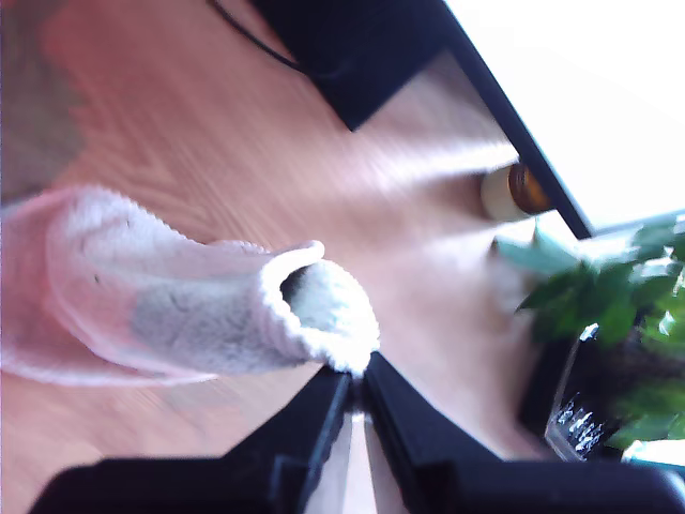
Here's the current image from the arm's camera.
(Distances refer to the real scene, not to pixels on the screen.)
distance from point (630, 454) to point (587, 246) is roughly 22.8 cm
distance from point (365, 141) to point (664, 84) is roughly 22.9 cm
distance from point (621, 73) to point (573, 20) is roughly 4.5 cm
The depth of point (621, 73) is 30.8 cm.
